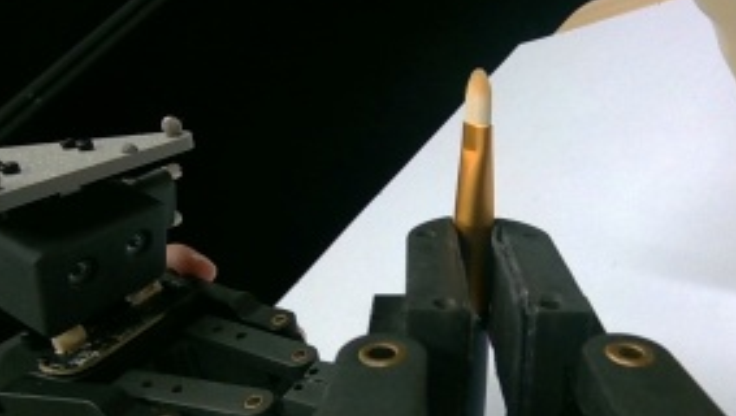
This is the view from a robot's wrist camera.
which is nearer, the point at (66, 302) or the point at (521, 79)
point at (66, 302)
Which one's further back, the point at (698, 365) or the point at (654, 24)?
point at (654, 24)
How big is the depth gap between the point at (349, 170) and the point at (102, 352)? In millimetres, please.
1046
